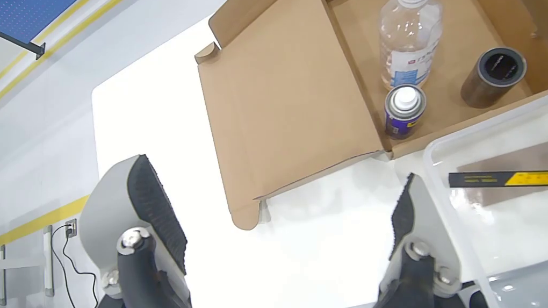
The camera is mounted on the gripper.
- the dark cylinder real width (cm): 4.8
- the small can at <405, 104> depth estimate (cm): 27.9
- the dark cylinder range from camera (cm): 29.6
